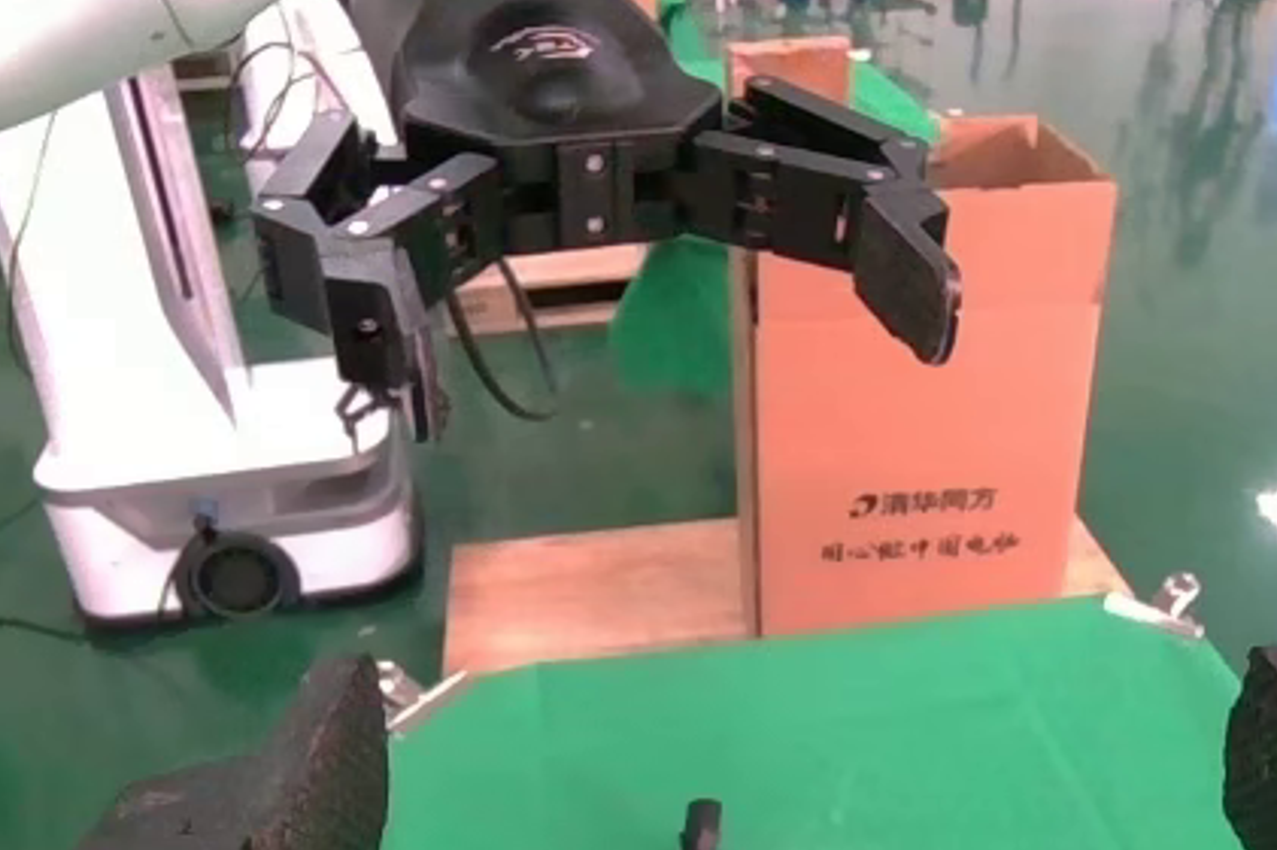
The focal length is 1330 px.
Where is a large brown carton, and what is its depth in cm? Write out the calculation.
Position in the image: (905, 456)
Endpoints: (743, 380), (1089, 370)
Apparent span = sqrt((1089 - 743)^2 + (380 - 370)^2) = 346 px
Physical span: about 39.5 cm
Depth = focal length * physical span / apparent span = 1330 * 39.5 / 346 = 151.8 cm
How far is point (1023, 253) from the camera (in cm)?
140.4
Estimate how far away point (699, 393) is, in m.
2.885
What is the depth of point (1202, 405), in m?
2.470
